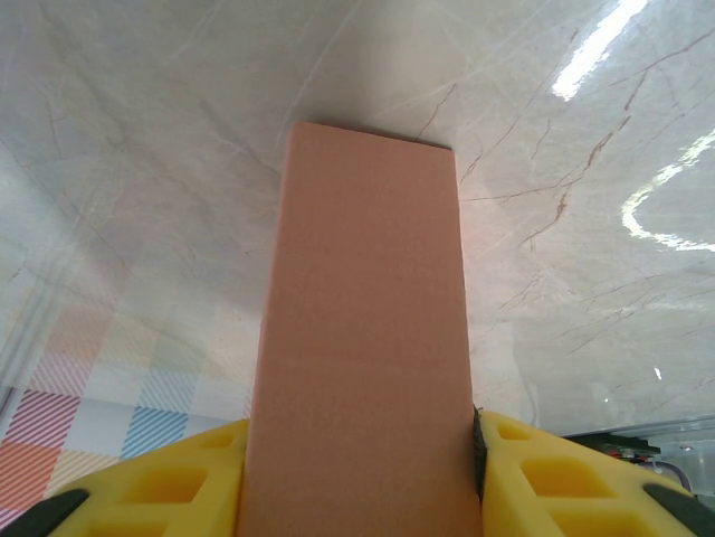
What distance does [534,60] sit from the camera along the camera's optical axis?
0.280 ft

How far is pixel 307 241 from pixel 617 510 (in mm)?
66

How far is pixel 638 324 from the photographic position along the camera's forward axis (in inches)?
7.49

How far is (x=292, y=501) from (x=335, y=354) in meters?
0.025

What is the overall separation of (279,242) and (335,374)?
0.094 feet

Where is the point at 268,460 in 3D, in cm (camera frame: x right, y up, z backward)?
(-1.4, -3.1, -7.2)

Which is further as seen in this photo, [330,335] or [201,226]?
[201,226]

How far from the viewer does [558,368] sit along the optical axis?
0.257 metres

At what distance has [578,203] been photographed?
0.122 m

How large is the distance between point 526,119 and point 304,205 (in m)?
0.054

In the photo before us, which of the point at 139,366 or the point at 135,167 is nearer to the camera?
the point at 135,167

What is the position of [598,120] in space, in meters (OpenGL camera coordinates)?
(0.054, 0.033, -0.096)

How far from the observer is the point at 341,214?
9.4 cm

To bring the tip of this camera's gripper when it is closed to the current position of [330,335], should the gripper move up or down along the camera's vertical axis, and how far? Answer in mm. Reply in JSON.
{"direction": "up", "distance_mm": 23}

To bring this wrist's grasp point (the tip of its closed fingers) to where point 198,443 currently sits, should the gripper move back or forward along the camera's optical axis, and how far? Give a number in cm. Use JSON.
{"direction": "back", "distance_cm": 1.8}

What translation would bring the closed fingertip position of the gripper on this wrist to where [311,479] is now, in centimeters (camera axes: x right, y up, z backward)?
(-0.8, 0.1, 2.1)

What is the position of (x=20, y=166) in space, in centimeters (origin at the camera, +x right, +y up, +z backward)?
(-10.5, 3.3, -13.8)

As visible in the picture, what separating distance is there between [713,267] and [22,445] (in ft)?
2.855

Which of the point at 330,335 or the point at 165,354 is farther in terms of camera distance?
the point at 165,354

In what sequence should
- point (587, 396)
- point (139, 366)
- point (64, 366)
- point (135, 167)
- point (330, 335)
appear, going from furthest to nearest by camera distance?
point (64, 366) > point (139, 366) > point (587, 396) > point (135, 167) > point (330, 335)

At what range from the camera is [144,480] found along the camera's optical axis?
0.066m

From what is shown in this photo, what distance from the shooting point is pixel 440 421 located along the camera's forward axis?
8.0 centimetres

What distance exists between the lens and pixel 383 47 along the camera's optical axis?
0.087 m

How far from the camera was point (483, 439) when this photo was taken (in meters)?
0.074

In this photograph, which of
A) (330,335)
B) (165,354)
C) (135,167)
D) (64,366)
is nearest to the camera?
(330,335)

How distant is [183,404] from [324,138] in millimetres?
581

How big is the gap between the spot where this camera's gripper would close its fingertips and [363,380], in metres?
0.019
